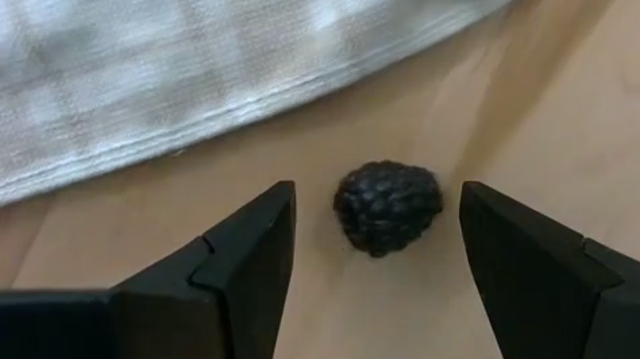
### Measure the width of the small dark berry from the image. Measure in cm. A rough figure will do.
I'd estimate 3 cm.

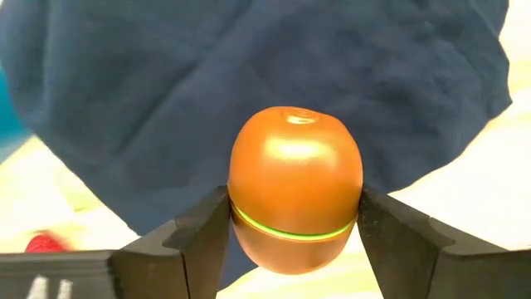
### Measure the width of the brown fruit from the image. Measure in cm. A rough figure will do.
I'd estimate 5 cm.

